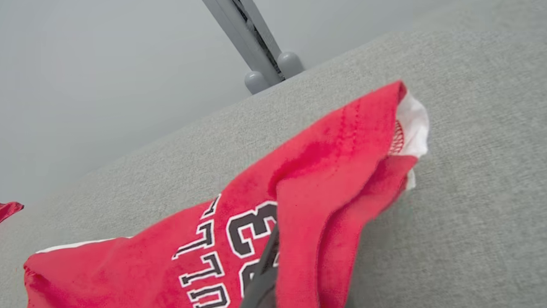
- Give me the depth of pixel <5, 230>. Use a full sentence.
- Pixel <5, 230> sits 44.7 centimeters from the camera.
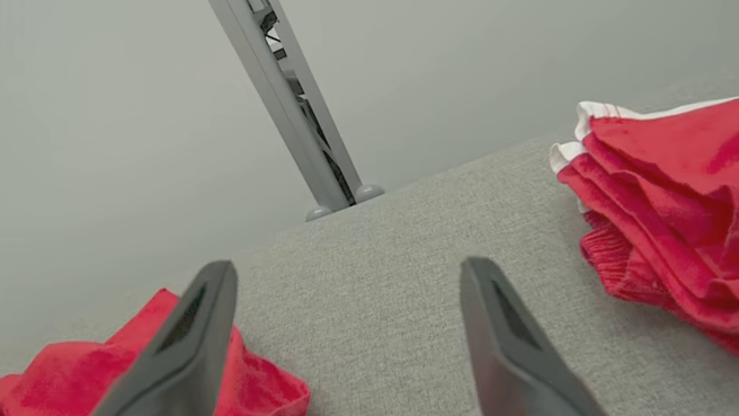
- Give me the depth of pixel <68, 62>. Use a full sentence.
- Pixel <68, 62> sits 60.4 centimeters from the camera.
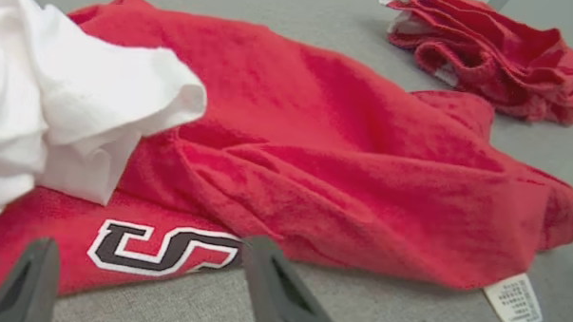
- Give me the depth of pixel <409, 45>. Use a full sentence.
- Pixel <409, 45> sits 43.3 centimeters from the camera.
